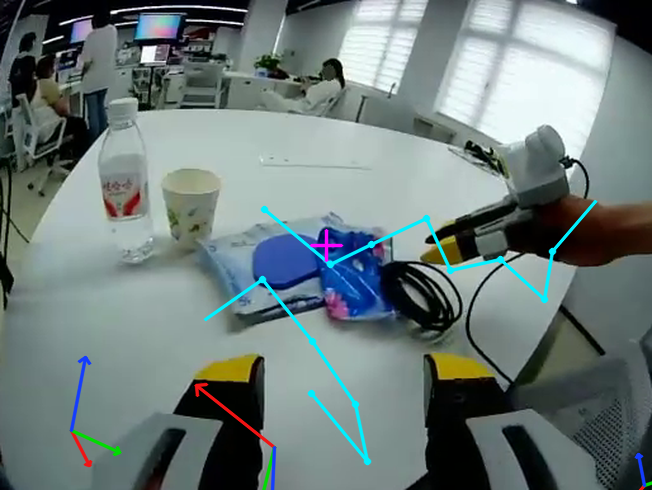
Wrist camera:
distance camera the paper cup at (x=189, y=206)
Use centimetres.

Depth: 25.5 centimetres.

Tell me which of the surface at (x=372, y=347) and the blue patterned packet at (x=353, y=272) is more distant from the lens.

My answer is the blue patterned packet at (x=353, y=272).

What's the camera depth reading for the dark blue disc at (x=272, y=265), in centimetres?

The depth is 29.8 centimetres.

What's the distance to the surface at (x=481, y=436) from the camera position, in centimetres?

Roughly 4.9 centimetres.

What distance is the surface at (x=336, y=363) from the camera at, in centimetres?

Around 23.2 centimetres.

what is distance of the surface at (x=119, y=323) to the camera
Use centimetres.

It's 19.5 centimetres away.

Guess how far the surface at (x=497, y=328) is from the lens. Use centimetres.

Looks like 31.0 centimetres.

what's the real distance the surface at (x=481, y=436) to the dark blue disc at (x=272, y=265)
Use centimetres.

Looks like 27.0 centimetres.

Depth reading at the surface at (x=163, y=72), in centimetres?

I'd estimate 236.7 centimetres.

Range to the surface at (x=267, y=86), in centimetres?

Depth: 279.5 centimetres.

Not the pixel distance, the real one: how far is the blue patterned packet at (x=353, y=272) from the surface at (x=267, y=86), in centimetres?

That's roughly 323.8 centimetres.

